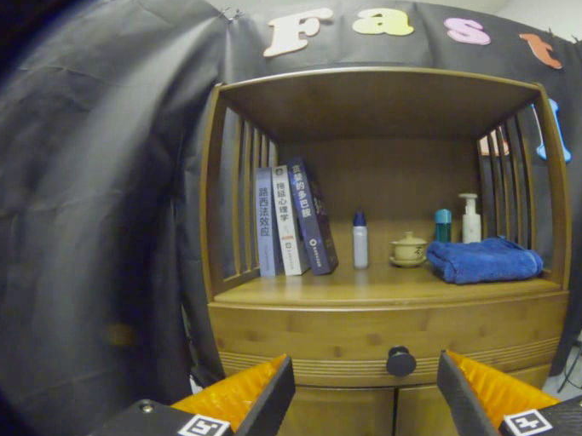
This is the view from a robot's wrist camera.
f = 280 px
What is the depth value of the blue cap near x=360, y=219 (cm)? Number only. 60.8
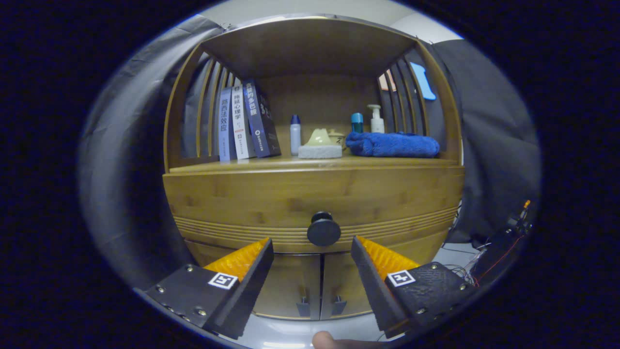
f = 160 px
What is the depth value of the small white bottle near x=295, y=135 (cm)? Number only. 43.4
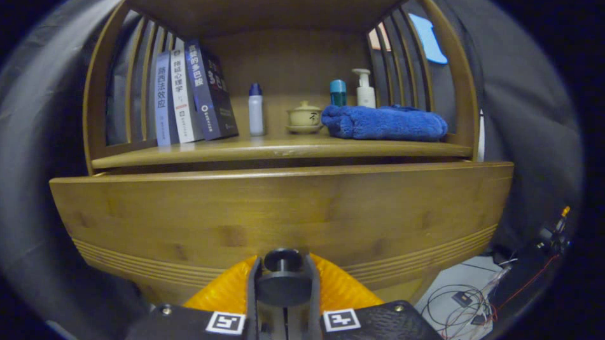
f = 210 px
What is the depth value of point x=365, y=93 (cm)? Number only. 44.7
